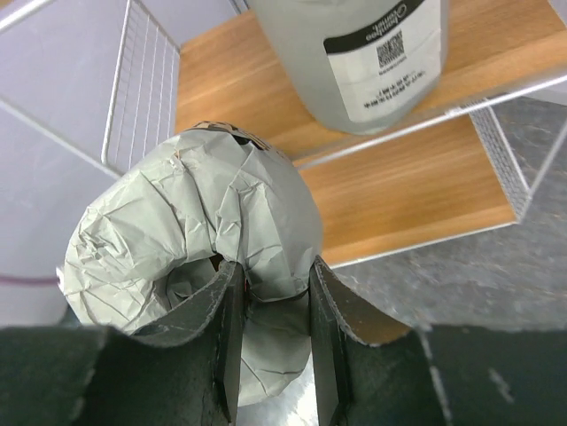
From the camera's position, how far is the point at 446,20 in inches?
7.01

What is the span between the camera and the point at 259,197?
0.401ft

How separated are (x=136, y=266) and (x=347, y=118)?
154 mm

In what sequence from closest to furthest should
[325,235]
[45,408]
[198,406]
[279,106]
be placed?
[45,408], [198,406], [279,106], [325,235]

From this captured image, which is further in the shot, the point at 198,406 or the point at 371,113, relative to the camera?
the point at 371,113

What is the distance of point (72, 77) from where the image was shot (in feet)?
1.672

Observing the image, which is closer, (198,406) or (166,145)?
(198,406)

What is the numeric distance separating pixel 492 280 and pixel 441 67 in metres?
0.285

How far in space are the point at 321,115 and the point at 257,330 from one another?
151 mm

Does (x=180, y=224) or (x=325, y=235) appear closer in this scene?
(x=180, y=224)

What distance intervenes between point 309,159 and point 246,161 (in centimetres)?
13.4

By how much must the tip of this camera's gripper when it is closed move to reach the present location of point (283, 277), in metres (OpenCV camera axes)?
(0.003, 0.003, -0.022)

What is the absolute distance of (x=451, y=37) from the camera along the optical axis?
0.758 ft

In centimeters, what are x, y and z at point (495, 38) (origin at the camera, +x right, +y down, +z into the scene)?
(13.6, -11.1, 21.7)

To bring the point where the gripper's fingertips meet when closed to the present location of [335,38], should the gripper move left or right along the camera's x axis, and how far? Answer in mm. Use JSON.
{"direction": "right", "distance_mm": 27}

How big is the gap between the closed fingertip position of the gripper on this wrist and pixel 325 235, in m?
0.333

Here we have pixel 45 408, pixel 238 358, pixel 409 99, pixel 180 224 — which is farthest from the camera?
pixel 409 99

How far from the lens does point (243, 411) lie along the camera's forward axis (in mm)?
444

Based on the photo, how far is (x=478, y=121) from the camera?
0.430 meters

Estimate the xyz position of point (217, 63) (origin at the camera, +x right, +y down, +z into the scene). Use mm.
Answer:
(-62, -144, 330)

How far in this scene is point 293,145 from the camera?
25.5cm

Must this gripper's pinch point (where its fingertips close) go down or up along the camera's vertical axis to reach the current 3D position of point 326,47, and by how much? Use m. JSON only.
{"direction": "up", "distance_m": 0.102}

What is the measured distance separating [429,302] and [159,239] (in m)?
0.368

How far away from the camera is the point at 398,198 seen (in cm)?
45.4

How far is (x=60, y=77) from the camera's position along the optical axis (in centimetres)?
49.9

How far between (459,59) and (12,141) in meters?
0.565

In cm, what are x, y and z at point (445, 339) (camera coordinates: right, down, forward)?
(1.6, 1.2, 3.3)
